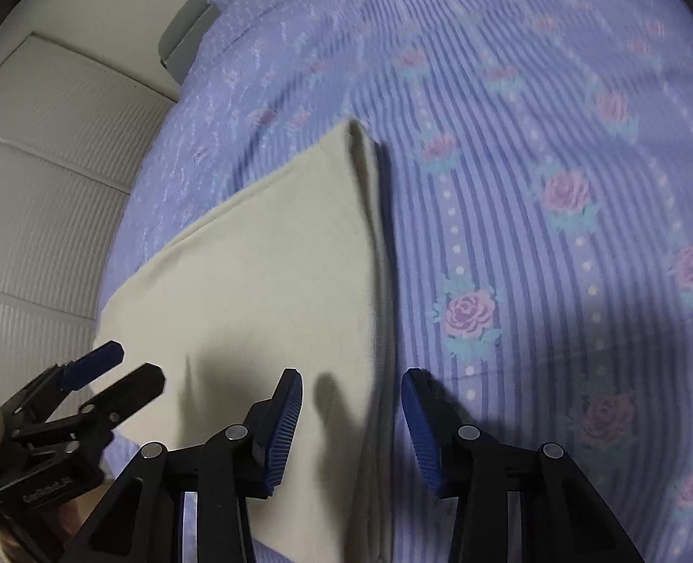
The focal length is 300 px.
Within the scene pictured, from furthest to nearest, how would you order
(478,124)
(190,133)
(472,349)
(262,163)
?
1. (190,133)
2. (262,163)
3. (478,124)
4. (472,349)

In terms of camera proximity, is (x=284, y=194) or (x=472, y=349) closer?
(x=472, y=349)

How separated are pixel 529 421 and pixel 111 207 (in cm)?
215.1

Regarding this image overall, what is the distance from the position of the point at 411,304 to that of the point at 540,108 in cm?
11.2

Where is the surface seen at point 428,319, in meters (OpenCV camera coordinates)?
(0.032, 0.014, 0.110)

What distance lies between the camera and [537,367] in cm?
8.1

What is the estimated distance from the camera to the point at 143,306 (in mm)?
319

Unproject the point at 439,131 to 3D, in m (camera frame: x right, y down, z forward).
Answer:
(0.046, -0.075, 0.130)

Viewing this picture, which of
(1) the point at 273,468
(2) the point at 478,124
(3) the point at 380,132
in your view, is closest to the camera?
(1) the point at 273,468

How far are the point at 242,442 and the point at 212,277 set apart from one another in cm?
16.4

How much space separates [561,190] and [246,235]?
0.594ft

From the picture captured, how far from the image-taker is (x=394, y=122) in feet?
0.49

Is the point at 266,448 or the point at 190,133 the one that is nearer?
the point at 266,448

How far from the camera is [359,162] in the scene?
0.467ft

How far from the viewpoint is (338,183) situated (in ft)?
0.48

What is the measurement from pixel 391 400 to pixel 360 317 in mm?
36

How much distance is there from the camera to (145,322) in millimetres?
302

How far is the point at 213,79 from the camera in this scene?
0.52 meters

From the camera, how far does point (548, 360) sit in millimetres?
80

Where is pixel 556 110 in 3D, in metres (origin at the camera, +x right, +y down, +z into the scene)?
(0.095, -0.080, 0.094)

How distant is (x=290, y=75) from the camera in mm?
261

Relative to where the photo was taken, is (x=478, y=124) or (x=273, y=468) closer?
(x=273, y=468)

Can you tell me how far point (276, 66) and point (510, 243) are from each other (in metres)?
0.36
